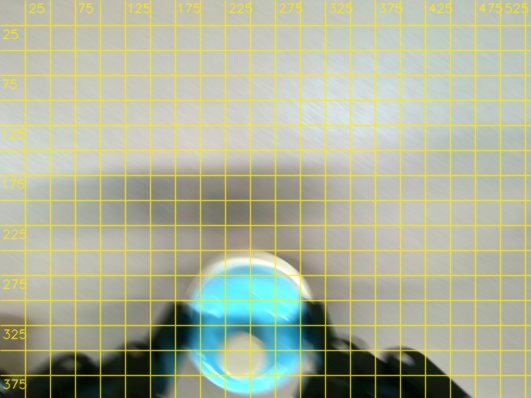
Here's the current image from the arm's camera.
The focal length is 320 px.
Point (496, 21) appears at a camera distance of 14 centimeters.
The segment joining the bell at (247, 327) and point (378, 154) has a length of 10 centimeters.
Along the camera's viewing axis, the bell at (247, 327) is 14 centimeters out.
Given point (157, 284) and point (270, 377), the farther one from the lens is point (157, 284).
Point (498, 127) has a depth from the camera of 15 centimeters.
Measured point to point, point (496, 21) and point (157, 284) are 20 centimeters apart.
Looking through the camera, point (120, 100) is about 15 centimeters away.
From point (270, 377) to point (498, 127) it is 15 centimeters.
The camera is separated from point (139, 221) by 16 centimeters.
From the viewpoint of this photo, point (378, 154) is 15 centimeters away.
